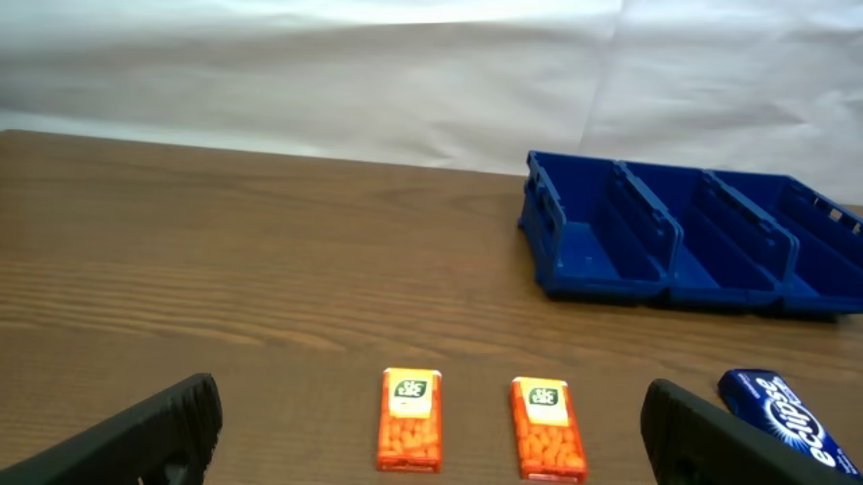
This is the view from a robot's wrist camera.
Operator: The blue plastic three-bin tray at (634, 208) sideways from the fingers: how far? Report lengths in centimetres.
Robot: 17.9 cm to the right
Operator: The orange box at (411, 423) sideways from the fingers: how far? Report lengths in centimetres.
Robot: 1.4 cm to the left
Operator: Please estimate how far the blue plastic three-bin tray at (634, 208) lies ahead of the gripper tips along its pointing axis. Report lengths in centimetres.
Robot: 32.2 cm
Operator: As the gripper's camera sees it, which way, up or down, to aim at the orange box at (411, 423)?
Robot: down
Operator: How far must the jaws travel forward to reach the level of the orange box at (411, 423)? Report lengths in centimetres.
Robot: 11.5 cm
